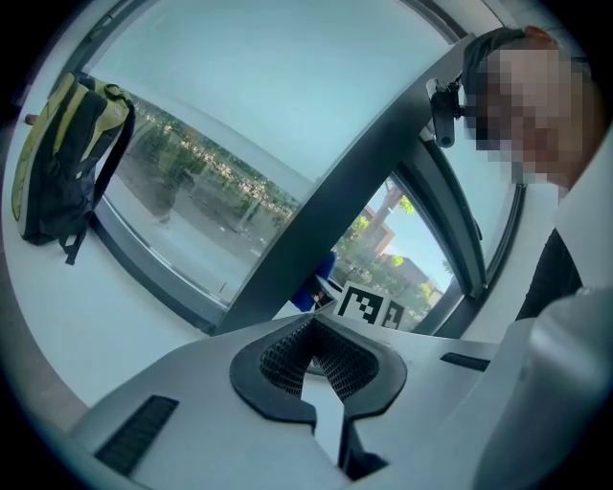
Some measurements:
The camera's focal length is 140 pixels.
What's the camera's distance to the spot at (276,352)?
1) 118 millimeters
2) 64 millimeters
2)
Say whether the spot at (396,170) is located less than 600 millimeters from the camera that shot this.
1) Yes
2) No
1)
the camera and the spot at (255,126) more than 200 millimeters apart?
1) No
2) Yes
2)
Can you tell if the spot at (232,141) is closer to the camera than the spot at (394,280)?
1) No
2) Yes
2)
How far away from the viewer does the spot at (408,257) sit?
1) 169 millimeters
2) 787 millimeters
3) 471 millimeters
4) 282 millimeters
3)
